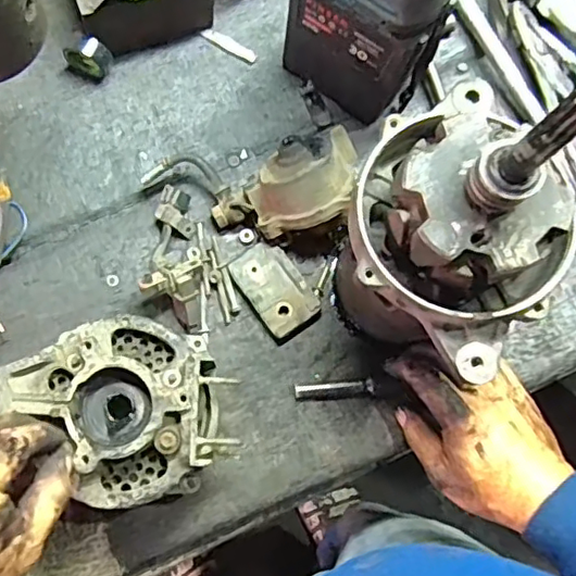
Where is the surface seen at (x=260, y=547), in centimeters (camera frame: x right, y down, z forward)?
(-5.8, 50.3, 125.9)

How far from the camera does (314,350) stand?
54.6 centimetres

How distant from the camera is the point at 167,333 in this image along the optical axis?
449mm

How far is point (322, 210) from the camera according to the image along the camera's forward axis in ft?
1.648

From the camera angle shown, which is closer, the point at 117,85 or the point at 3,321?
the point at 3,321

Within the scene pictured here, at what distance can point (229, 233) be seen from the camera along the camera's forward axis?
0.557 meters

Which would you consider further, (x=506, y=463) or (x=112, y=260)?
(x=112, y=260)

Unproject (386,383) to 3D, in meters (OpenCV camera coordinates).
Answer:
(0.077, 0.075, 0.522)

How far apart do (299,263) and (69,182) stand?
22.0 cm

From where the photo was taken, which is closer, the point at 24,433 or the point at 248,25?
the point at 24,433

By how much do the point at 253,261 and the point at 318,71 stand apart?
184mm

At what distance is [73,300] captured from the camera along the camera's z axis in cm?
53.4

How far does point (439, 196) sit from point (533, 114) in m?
0.298

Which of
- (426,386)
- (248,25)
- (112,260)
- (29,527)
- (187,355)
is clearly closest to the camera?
(29,527)

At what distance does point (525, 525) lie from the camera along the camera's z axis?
18.12 inches

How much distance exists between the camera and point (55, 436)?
1.276 feet

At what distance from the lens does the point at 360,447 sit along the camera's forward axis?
0.531m

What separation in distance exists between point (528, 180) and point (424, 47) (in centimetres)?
20.3

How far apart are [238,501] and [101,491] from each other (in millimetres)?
129

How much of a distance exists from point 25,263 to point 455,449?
0.380m

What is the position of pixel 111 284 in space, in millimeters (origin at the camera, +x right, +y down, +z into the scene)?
(-154, -3, 537)

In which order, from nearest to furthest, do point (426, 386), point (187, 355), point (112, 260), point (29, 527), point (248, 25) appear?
point (29, 527) → point (187, 355) → point (426, 386) → point (112, 260) → point (248, 25)

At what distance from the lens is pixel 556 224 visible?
0.358 m
